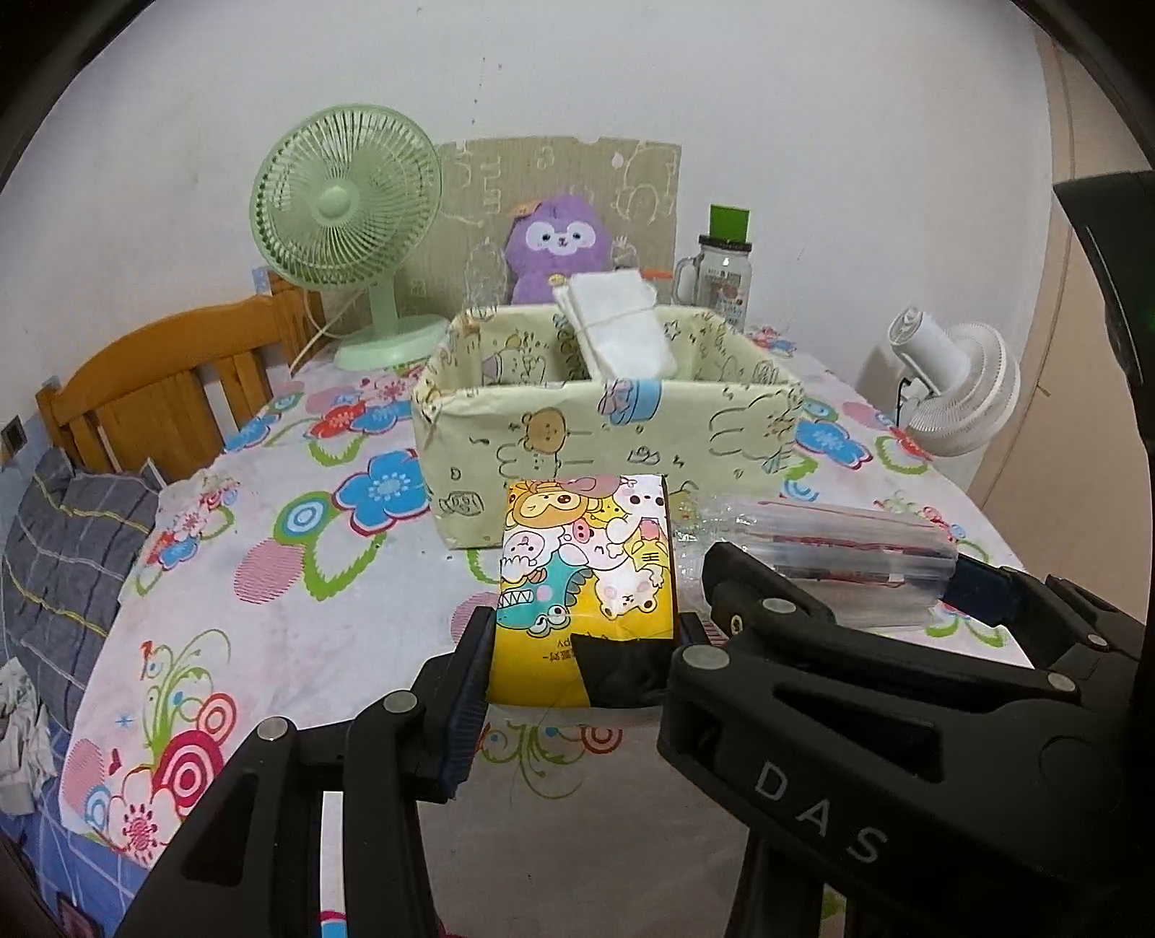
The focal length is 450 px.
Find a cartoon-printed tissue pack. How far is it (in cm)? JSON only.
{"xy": [587, 581], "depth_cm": 11.3}
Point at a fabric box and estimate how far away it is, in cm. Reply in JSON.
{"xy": [507, 405], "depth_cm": 18.6}
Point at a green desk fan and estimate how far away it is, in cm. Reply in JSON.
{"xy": [346, 193], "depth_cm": 30.7}
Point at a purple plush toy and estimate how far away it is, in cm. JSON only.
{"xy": [559, 242], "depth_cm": 49.3}
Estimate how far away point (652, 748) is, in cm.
16.2
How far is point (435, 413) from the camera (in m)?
0.18
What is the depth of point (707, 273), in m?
0.51
